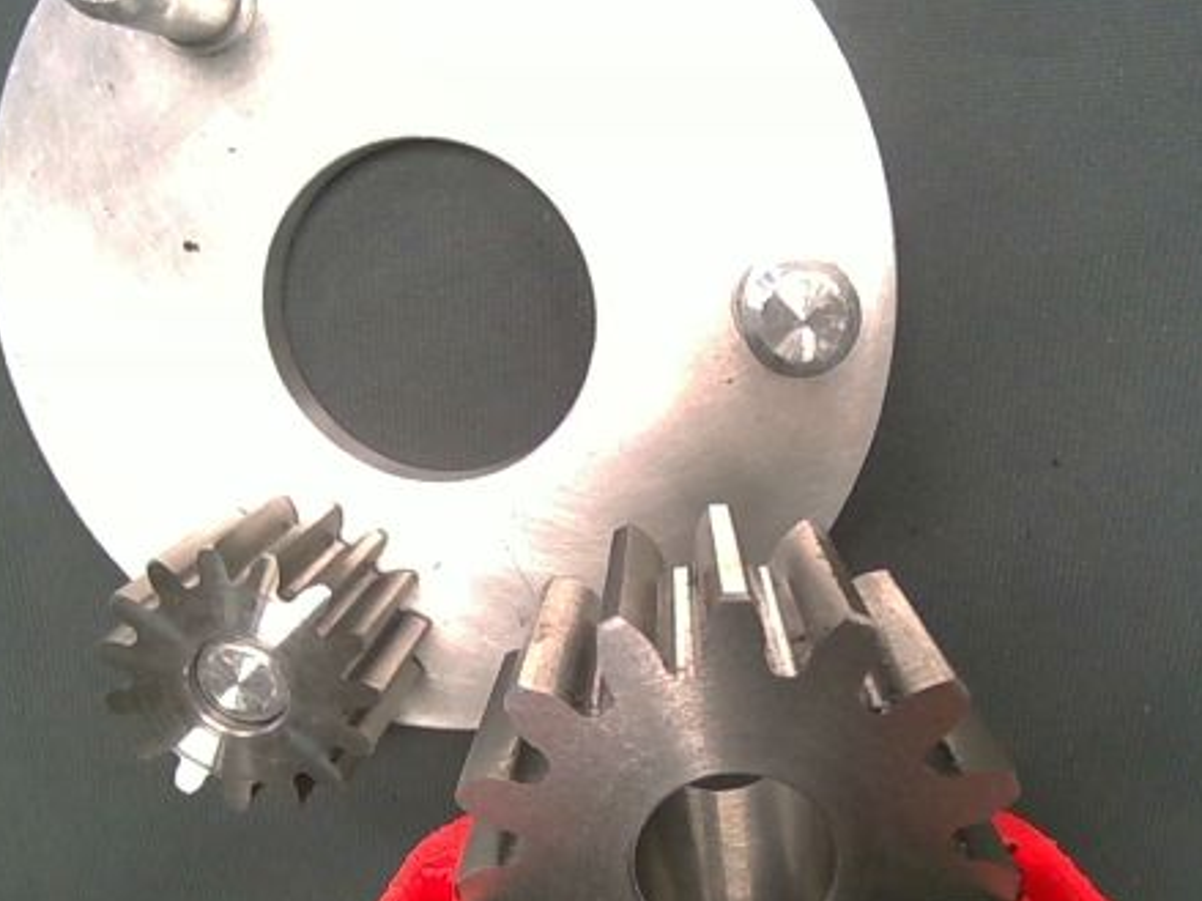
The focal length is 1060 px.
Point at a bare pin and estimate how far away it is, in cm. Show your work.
Pixel: (800, 319)
Edge pixels: (735, 319), (861, 319)
Span in the image = 861 - 735 = 126 px
Actual span ≈ 1.7 cm
Depth = focal length · actual span / span in the image = 1060 · 1.7 / 126 = 14.3 cm
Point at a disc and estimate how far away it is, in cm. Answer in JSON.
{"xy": [677, 154], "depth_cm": 14.3}
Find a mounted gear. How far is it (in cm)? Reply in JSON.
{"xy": [250, 680], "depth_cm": 14.6}
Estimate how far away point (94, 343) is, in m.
0.160
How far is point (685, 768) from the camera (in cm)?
7.6
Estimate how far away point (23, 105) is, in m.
0.149
